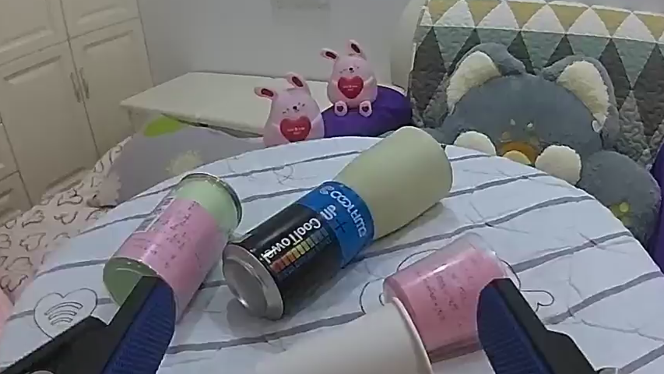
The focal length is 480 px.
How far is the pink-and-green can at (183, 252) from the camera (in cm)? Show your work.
True span ≈ 6.4 cm
Edge pixels: (144, 222), (209, 273)
Span in the image = √((209 - 144)² + (273 - 222)²) = 83 px
Depth = focal length × true span / span in the image = 480 × 6.4 / 83 = 37.0 cm
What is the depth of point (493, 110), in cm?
94.5
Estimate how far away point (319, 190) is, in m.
0.39
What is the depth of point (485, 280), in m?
0.28
